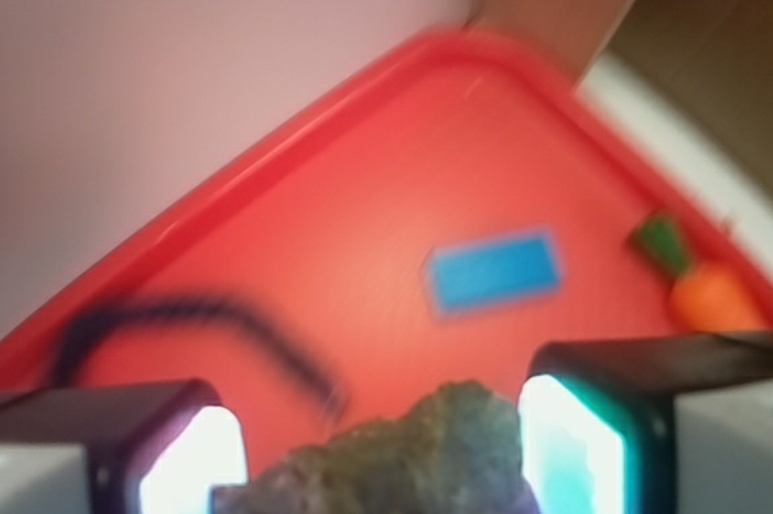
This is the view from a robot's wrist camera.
Horizontal move in the image needed to bring the toy carrot to the red tray at (458,142): left.
To place the blue block at (490,272) at the toy carrot, the robot would have to move it horizontally to the right in the image.
In this shot, the vertical image direction of the toy carrot with respect to the red tray at (458,142) is down.
